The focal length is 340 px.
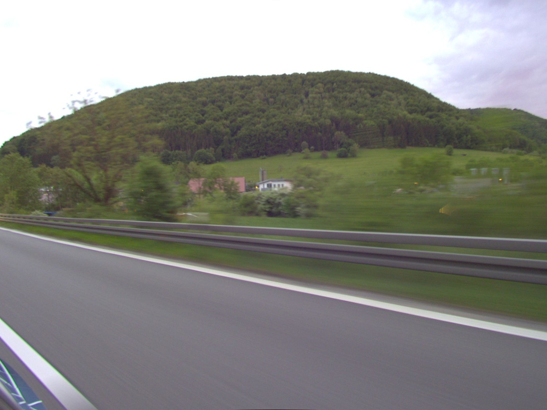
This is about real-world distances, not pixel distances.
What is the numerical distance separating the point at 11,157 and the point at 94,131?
5111cm

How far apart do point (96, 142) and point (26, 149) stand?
22.8 ft

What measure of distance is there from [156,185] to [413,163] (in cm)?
5006

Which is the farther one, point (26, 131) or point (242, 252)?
point (26, 131)

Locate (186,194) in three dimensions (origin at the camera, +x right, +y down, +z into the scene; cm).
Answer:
(-882, -100, 3489)

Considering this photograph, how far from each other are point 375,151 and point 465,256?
674 cm

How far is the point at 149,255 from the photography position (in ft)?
35.0

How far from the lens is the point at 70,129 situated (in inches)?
1139

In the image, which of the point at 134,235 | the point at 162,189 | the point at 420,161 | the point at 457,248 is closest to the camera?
the point at 457,248

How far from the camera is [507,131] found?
520 inches

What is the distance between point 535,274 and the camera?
177 inches

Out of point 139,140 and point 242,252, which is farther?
point 139,140

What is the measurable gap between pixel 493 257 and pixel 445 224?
17.0 ft

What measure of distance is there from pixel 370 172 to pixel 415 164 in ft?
176

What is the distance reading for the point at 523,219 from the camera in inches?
272

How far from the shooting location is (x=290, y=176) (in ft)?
247

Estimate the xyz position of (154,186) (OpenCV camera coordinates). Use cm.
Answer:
(-848, -126, 2437)

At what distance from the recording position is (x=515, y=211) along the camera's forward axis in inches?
318

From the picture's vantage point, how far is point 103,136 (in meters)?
34.9

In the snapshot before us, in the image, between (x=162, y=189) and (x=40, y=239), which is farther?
(x=162, y=189)

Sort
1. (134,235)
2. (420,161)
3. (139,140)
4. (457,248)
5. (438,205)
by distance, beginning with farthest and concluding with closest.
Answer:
1. (420,161)
2. (139,140)
3. (134,235)
4. (438,205)
5. (457,248)

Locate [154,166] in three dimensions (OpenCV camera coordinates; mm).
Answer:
(-8470, -2629, 24339)

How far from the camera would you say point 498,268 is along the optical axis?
4746 mm
